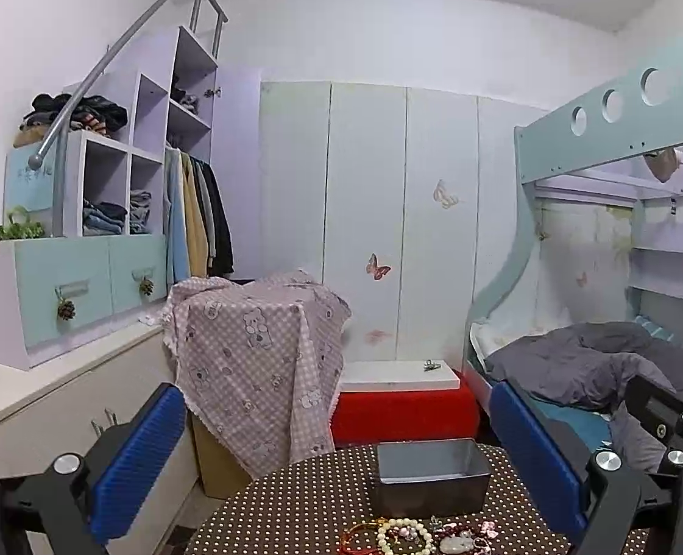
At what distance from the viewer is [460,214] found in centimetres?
188.1

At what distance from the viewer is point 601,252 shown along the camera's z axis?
1.87m

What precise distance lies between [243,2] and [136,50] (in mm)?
928

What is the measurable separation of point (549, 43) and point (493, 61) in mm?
487

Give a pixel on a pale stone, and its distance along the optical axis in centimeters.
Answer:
(457,543), 34.4 centimeters

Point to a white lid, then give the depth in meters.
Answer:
(396,375), 1.760 meters

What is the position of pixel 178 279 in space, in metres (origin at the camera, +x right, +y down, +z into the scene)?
(-0.615, 0.006, 1.329)

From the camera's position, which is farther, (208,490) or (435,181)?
(435,181)

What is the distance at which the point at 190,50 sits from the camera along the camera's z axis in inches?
56.15

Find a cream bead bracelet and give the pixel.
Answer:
(405, 540)

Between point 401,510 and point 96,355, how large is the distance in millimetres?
796

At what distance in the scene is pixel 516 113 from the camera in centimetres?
181.1

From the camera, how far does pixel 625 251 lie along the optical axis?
1.87m

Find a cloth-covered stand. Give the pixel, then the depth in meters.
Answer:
(262,357), 1.198 meters

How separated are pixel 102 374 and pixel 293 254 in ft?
4.06

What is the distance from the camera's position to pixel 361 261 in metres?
1.92

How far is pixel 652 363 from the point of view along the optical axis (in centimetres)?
89.1

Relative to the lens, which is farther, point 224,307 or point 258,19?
point 258,19

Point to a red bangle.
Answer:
(356, 546)

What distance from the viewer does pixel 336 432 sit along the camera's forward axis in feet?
5.36

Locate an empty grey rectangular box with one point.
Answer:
[432,476]

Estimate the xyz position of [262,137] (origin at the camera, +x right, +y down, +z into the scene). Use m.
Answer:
(-0.410, -0.729, 1.838)
